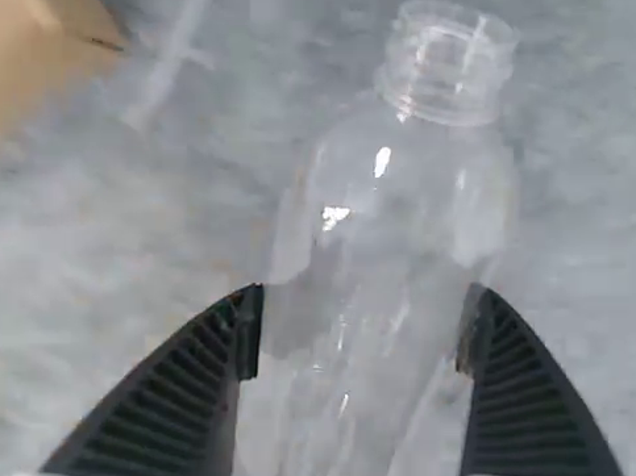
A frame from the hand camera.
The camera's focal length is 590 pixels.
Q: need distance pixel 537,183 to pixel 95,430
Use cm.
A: Roughly 17.9 cm.
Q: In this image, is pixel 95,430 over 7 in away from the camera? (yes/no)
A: No
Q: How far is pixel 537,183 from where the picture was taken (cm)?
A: Its depth is about 21.8 cm.
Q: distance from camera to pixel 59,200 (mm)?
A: 234 mm.
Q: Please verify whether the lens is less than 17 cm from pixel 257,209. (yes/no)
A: No
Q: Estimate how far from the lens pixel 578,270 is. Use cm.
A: Estimated at 22.5 cm.
